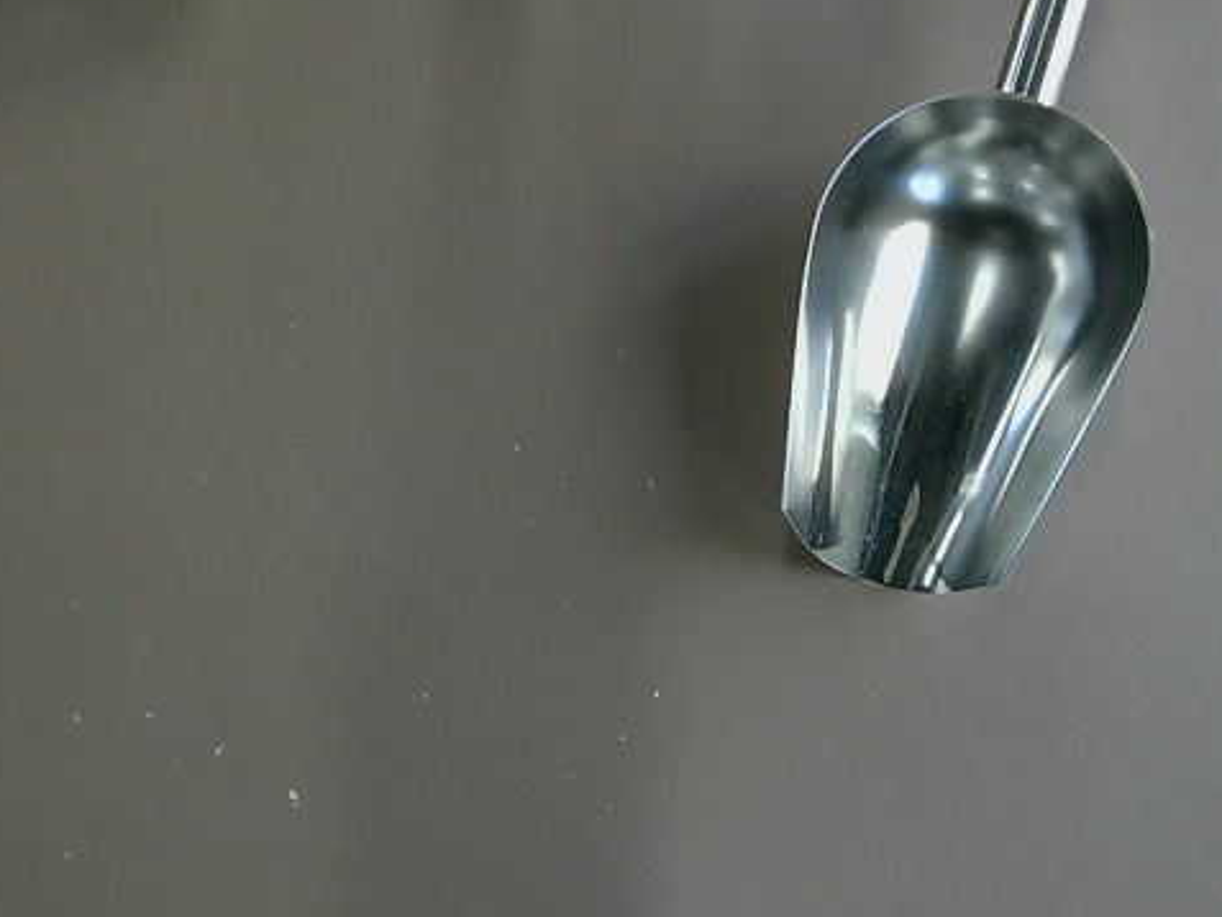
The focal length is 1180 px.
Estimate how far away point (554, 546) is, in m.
0.364
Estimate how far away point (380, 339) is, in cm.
37.5
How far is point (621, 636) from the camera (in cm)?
36.0
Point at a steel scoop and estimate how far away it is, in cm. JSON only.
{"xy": [974, 285], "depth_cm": 35.7}
